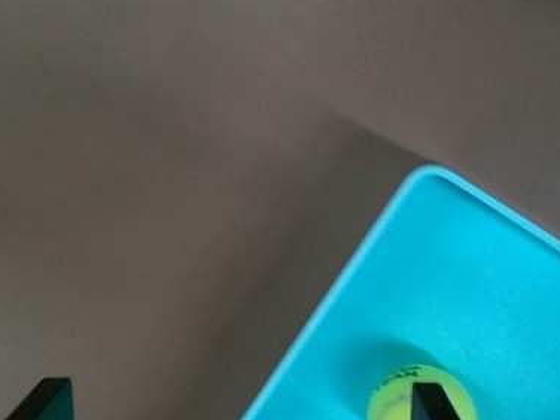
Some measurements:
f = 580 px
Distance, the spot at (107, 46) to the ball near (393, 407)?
284 millimeters.

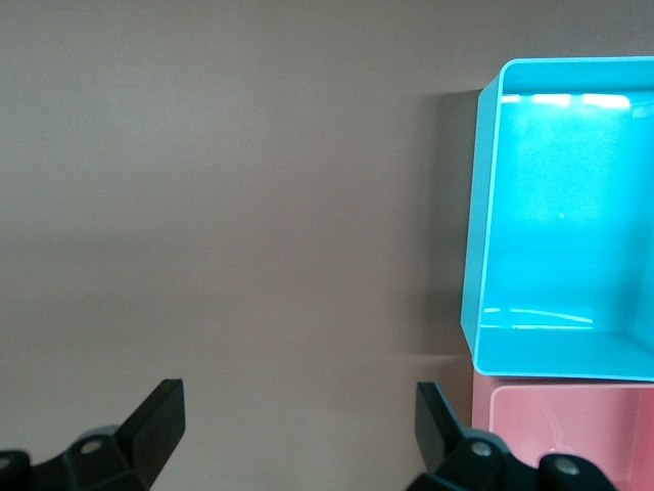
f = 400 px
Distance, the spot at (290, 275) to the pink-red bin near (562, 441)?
446 millimeters.

